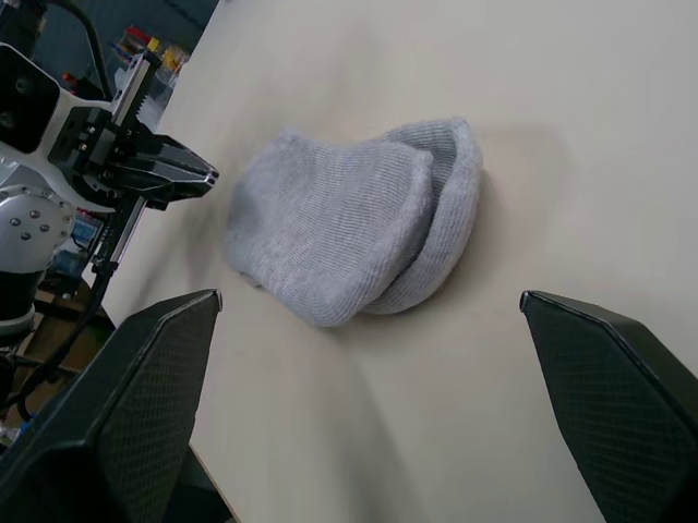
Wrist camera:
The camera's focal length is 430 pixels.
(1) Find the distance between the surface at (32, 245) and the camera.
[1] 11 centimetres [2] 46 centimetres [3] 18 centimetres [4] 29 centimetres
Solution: [4]
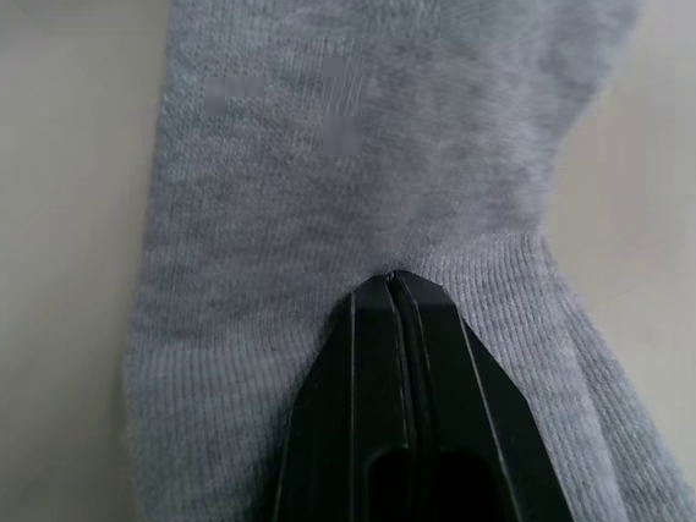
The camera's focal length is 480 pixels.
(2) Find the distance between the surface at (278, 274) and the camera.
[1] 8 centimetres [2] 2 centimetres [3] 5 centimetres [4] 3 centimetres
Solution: [1]
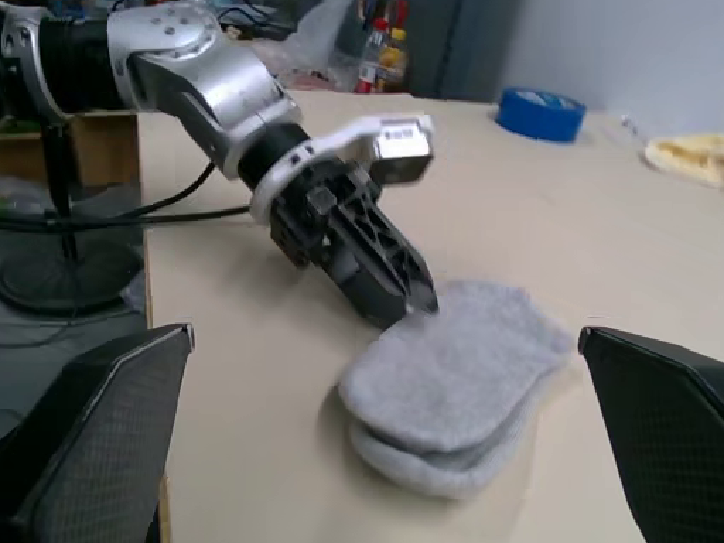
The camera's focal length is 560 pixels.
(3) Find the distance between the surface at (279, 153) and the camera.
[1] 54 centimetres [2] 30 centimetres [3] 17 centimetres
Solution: [2]
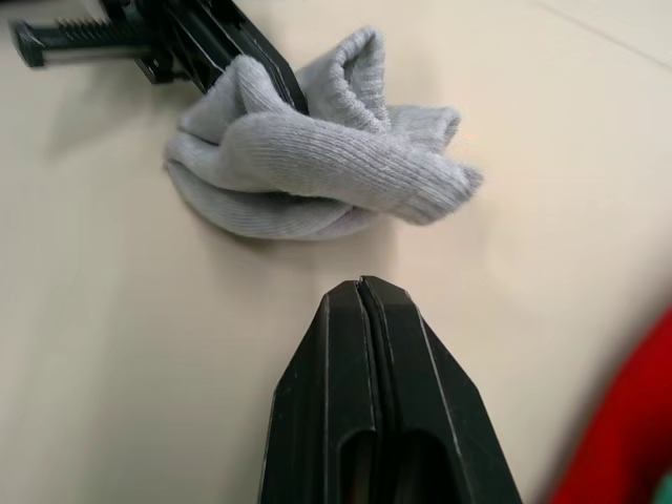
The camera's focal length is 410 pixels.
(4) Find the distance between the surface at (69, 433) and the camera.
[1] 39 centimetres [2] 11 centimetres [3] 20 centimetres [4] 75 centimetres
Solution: [2]
